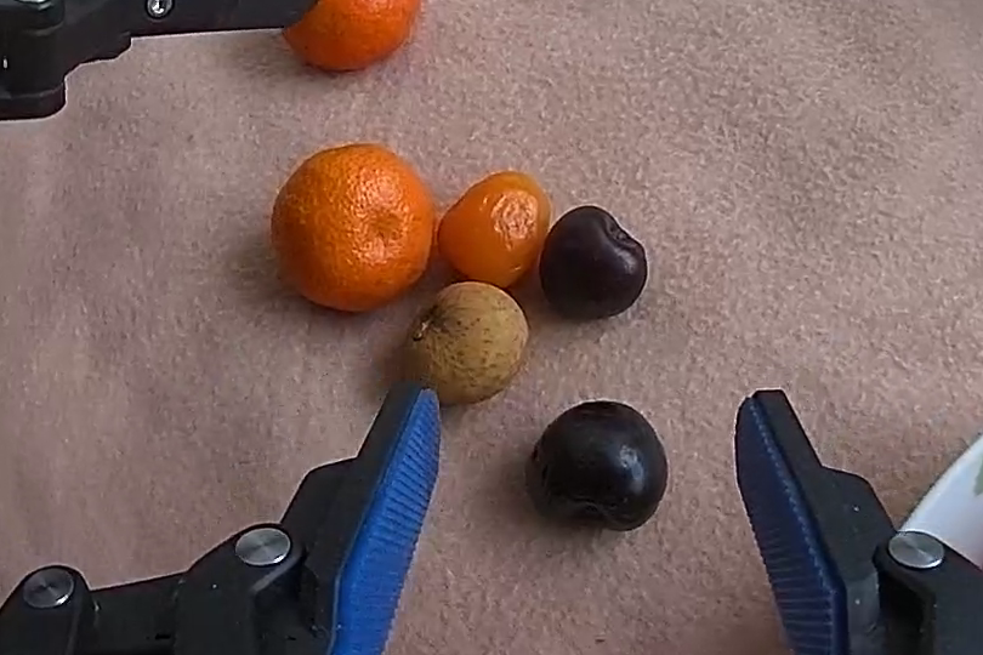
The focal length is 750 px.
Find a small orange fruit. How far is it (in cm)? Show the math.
Pixel: (494, 227)
Endpoints: (444, 212), (542, 243)
Size in the image = sqrt((542 - 444)**2 + (243 - 212)**2) = 103 px
True size ~ 2.3 cm
Distance = focal length * true size / size in the image = 750 * 2.3 / 103 = 16.7 cm
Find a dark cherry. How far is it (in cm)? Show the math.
Pixel: (597, 466)
Endpoints: (532, 453), (667, 475)
Size in the image = sqrt((667 - 532)**2 + (475 - 453)**2) = 137 px
True size ~ 2.6 cm
Distance = focal length * true size / size in the image = 750 * 2.6 / 137 = 14.2 cm
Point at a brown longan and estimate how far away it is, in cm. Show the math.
Pixel: (467, 342)
Endpoints: (422, 310), (513, 378)
Size in the image = sqrt((513 - 422)**2 + (378 - 310)**2) = 114 px
True size ~ 2.3 cm
Distance = focal length * true size / size in the image = 750 * 2.3 / 114 = 15.1 cm
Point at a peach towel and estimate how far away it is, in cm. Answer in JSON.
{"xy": [819, 57], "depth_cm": 21.4}
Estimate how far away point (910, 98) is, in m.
0.206
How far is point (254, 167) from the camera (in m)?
0.183
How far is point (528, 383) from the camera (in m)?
0.162
